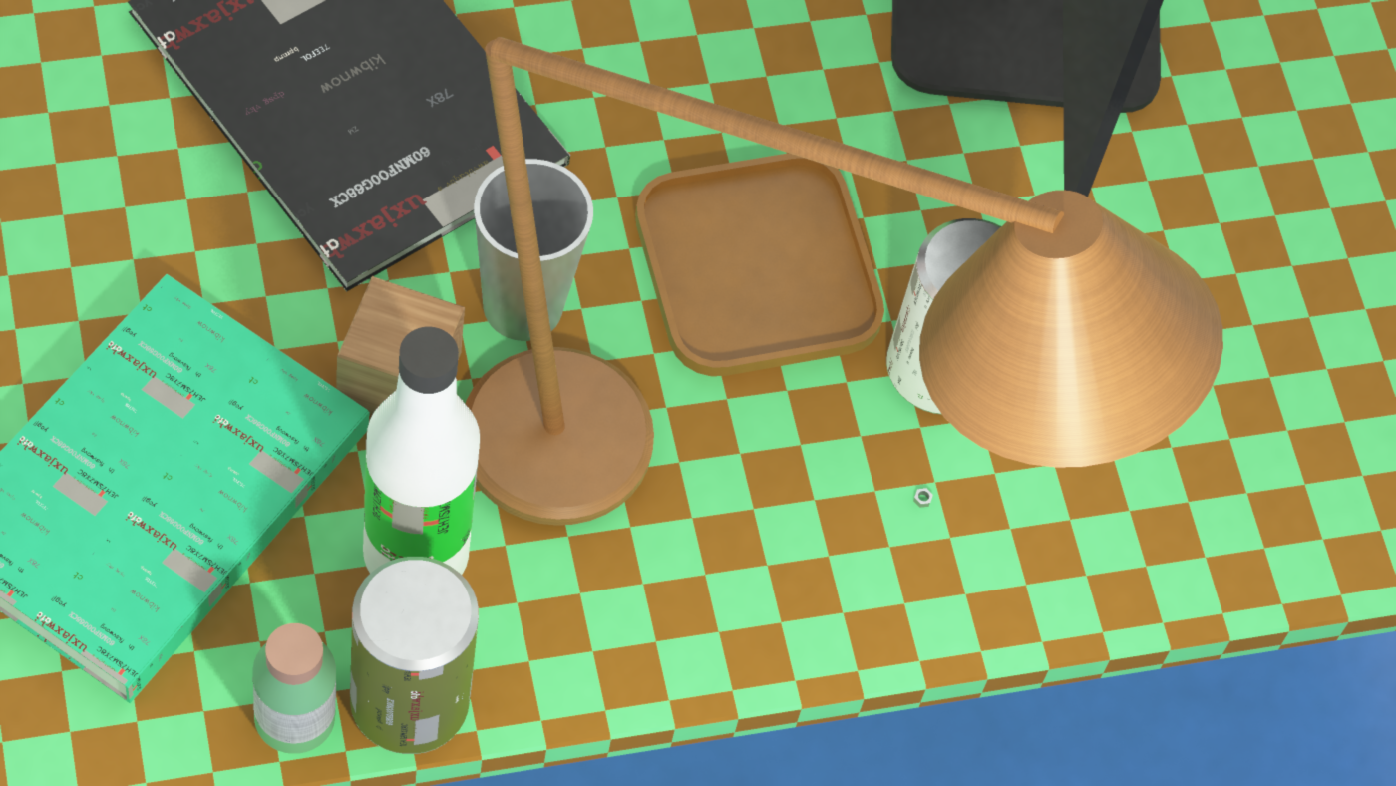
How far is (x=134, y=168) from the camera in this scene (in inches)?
79.30

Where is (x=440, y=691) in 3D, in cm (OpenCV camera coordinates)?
(-13.6, 15.8, 178.3)

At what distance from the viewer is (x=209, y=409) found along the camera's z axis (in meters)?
1.92

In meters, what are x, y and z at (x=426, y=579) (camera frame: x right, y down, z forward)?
(-0.143, 0.098, 1.771)

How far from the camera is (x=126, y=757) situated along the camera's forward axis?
1.84 m

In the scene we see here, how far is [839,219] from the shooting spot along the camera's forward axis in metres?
2.04

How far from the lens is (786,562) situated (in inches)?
76.12

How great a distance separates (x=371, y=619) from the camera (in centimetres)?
175.7

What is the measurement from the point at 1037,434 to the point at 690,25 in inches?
24.53

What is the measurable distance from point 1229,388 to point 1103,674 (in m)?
0.20

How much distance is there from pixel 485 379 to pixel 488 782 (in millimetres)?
648

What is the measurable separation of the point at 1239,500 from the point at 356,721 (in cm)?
53.7

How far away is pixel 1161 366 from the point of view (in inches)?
61.12

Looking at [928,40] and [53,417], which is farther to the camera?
[928,40]

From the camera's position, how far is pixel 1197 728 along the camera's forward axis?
2606 millimetres

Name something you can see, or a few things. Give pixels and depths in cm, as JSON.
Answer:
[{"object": "bottle", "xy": [421, 460], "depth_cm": 176.5}, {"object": "can", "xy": [412, 654], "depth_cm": 175.0}]

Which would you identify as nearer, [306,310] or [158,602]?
[158,602]
